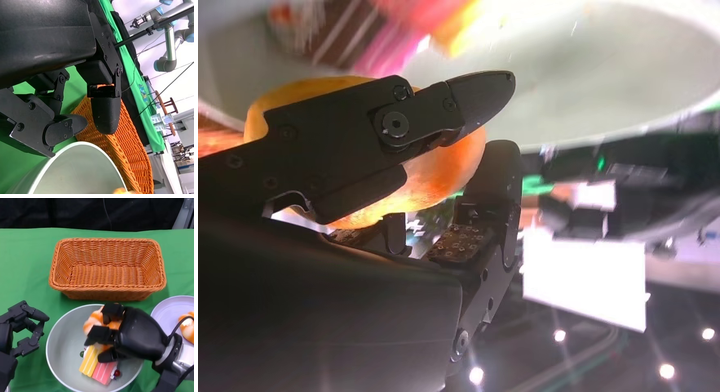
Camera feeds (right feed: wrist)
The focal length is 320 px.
Q1. What's the distance to the spot at pixel (x=536, y=273) from the camera position in centimetres?
A1. 259

Q2. Could you check which is nearer to the camera, the spot at pixel (x=683, y=325) or the spot at pixel (x=580, y=301)?
A2. spot at pixel (x=580, y=301)

Q3. Range to the spot at pixel (x=584, y=258) in centimetres?
A3. 223

Q4. Is it the case that the spot at pixel (x=629, y=272) lies farther from the camera than the spot at pixel (x=529, y=262)? Yes or no?
A4. no

